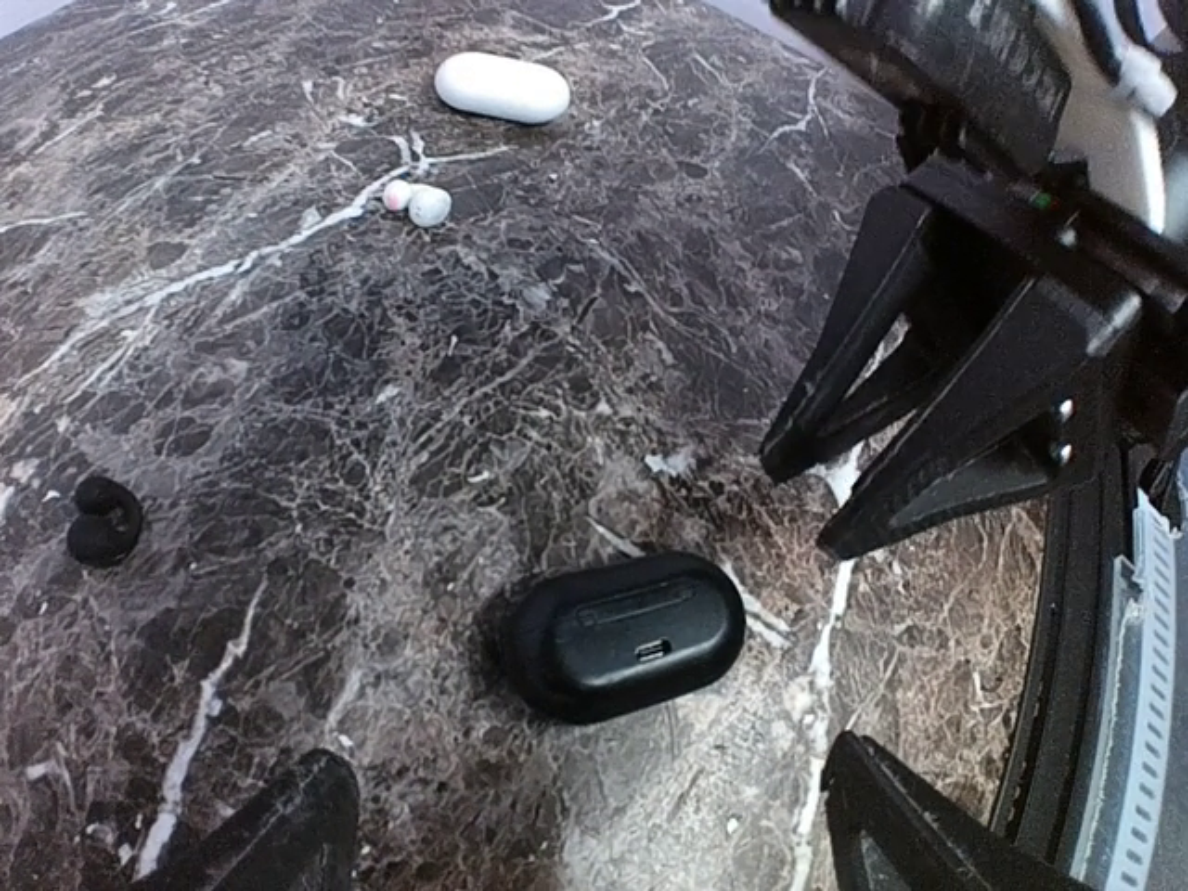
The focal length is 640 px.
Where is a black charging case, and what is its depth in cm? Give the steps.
Location: (628, 635)
Edge pixels: (601, 566), (641, 707)
Size in the image = √((641 − 601)² + (707 − 566)²) = 147 px
Physical size ≈ 3.8 cm
Depth = focal length × physical size ÷ size in the image = 640 × 3.8 ÷ 147 = 16.5 cm
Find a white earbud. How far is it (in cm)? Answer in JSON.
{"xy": [418, 201], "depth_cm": 22.3}
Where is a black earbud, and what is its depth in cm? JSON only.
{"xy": [103, 520], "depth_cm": 14.0}
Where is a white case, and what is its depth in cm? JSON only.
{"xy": [502, 88], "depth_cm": 26.9}
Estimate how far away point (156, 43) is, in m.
0.268
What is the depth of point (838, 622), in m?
0.193
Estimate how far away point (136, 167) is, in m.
0.217
